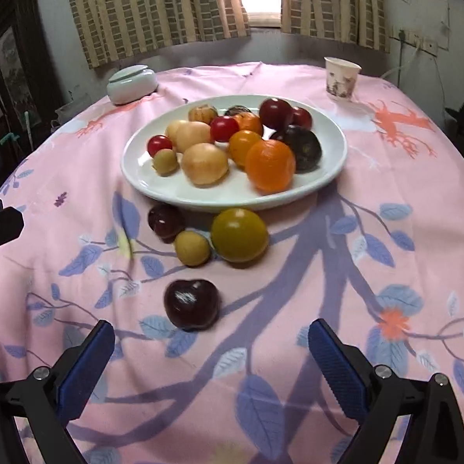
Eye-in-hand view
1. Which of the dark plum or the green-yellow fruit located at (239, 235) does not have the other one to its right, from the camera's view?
the green-yellow fruit
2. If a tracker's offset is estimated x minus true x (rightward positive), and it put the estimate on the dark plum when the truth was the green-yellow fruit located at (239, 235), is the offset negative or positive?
negative
